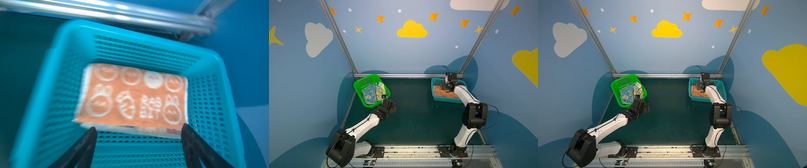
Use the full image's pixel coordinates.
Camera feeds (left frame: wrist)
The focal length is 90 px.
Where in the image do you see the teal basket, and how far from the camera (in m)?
(69, 36), 0.163 m

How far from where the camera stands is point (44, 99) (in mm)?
129

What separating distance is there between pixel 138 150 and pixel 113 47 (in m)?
0.228

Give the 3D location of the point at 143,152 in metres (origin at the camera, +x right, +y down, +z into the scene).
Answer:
(0.020, 0.160, 0.219)

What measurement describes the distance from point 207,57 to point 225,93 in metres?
0.083

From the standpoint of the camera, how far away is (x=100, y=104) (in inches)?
8.17

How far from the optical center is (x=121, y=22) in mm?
235

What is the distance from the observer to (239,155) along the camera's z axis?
0.549 ft

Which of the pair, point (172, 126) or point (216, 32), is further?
point (216, 32)

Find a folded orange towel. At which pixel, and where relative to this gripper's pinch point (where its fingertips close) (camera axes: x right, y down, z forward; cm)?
(133,99), offset (-0.2, -0.4, 13.3)

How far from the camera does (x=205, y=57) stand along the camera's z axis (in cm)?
22.5

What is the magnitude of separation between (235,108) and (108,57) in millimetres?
308

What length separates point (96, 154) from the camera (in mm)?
195

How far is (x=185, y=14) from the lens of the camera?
0.850 feet

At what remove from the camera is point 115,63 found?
0.822 ft

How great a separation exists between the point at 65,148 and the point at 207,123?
308 millimetres

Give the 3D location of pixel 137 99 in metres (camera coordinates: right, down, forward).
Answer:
(0.006, 0.048, 0.229)

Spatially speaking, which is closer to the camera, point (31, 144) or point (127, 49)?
point (31, 144)

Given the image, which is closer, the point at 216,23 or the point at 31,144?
the point at 31,144
